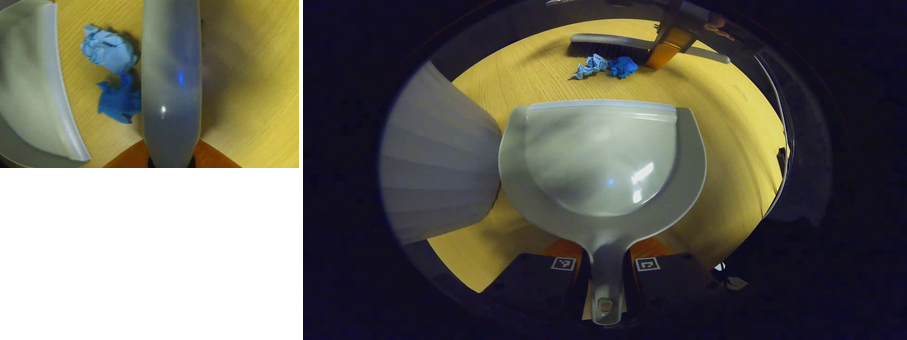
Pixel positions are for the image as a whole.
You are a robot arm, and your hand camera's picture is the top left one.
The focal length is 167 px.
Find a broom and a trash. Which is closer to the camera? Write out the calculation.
Broom: pixel (170, 72), depth ≈ 8.8 cm
Trash: pixel (119, 100), depth ≈ 11.9 cm
Compare the depths: 8.8 < 11.9
Answer: broom
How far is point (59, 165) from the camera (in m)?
0.133
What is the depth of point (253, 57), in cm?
12.4
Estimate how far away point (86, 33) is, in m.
0.130
